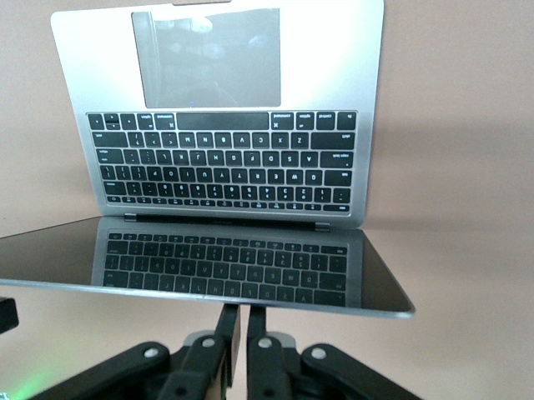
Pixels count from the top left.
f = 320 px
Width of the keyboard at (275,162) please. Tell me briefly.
roughly 10.0cm
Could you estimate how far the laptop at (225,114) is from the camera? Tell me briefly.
Looks like 31.0cm.
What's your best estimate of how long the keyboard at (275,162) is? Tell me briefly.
About 27.0cm, I think.
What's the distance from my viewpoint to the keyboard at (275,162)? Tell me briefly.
Somewhere near 32.1cm.
